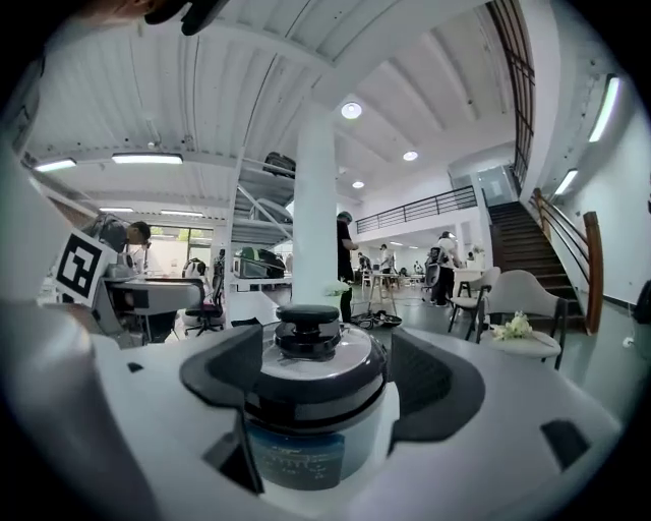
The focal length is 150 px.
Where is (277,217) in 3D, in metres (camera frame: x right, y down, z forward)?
(-0.400, -0.310, 1.255)

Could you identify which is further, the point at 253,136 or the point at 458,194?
the point at 458,194

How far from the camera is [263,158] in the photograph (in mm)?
2227

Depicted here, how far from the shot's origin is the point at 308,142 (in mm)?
1032

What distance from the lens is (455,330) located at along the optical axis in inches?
59.73

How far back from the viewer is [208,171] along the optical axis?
2.305 metres

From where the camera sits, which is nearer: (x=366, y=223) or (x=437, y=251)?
(x=437, y=251)

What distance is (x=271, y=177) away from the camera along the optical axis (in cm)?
116.6

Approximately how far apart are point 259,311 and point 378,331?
4.920 feet

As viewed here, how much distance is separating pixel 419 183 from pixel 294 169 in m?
6.492

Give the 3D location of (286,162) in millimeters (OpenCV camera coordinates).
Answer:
(-323, -775, 1173)

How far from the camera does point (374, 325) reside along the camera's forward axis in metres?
1.977

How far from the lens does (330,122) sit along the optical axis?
1.131 meters

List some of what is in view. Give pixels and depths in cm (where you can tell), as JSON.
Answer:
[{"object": "white column", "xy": [313, 213], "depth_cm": 98.5}, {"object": "cooker", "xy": [305, 438]}]

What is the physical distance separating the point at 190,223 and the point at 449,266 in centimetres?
678.4

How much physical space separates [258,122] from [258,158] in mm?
746

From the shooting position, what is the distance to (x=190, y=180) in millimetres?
2441

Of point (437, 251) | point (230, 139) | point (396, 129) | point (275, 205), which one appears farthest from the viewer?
point (396, 129)
